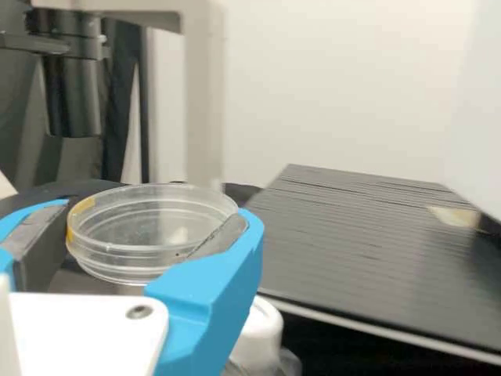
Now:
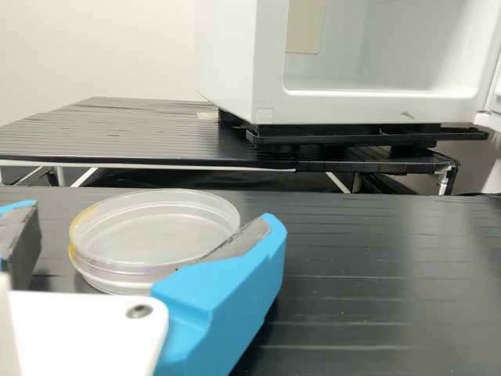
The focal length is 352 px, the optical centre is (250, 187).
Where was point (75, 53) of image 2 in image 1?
[270, 114]
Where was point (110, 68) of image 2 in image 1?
[302, 131]
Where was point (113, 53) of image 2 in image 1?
[308, 116]
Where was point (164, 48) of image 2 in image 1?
[365, 112]
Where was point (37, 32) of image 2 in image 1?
[238, 93]
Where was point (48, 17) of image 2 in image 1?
[251, 79]
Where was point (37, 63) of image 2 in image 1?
[233, 122]
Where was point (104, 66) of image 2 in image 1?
[296, 129]
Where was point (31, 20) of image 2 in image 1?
[235, 81]
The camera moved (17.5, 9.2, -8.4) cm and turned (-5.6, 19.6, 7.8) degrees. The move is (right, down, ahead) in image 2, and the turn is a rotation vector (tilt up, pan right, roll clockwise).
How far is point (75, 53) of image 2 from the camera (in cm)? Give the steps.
In image 1: (270, 114)
Lens distortion: small
With the camera's turn undone = (270, 114) rotated by (5.6, -19.6, -7.8) degrees = (132, 79)
Disparity in x = 132 - 75 = 57 px
Pixels from centre = 132 - 250 = -118 px
Depth = (focal length * move right - pixels from centre * move ahead) / disparity = (352 * 17.5 - (-118) * (-8.4)) / 57 = (6160 - 991.2) / 57 = 5168.8 / 57 = 90.7 cm
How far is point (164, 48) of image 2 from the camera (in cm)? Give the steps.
In image 1: (365, 112)
Lens distortion: small
With the camera's turn undone = (365, 112) rotated by (5.6, -19.6, -7.8) degrees = (229, 73)
Disparity in x = 229 - 164 = 65 px
Pixels from centre = 229 - 250 = -21 px
Depth = (focal length * move right - pixels from centre * move ahead) / disparity = (352 * 17.5 - (-21) * (-8.4)) / 65 = (6160 - 176.4) / 65 = 5983.6 / 65 = 92.1 cm
